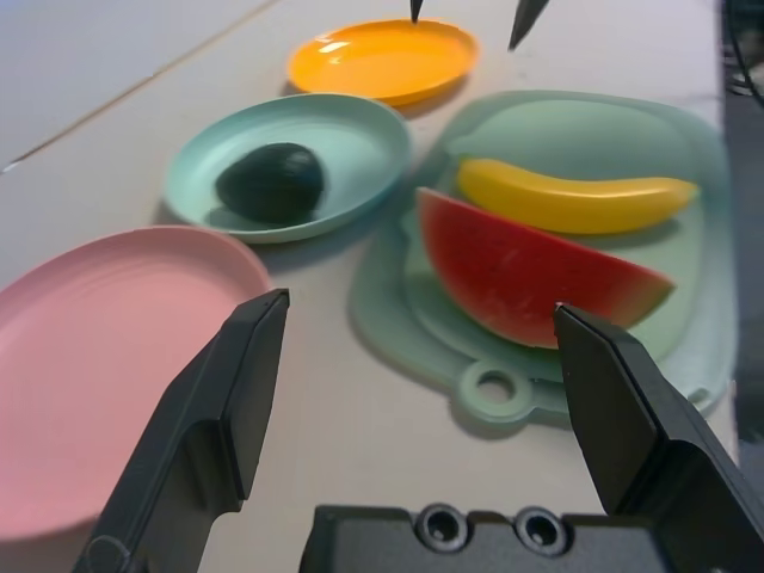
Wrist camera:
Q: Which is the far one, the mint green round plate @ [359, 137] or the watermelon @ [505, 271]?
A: the mint green round plate
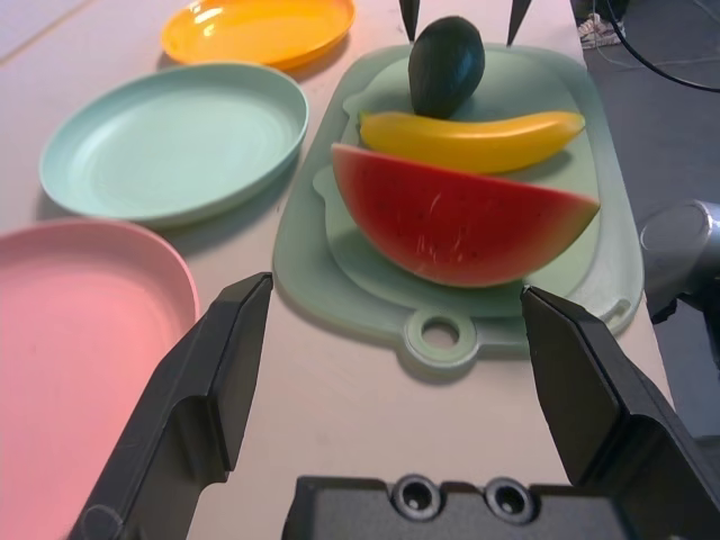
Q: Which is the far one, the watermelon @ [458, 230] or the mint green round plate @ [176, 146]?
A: the mint green round plate
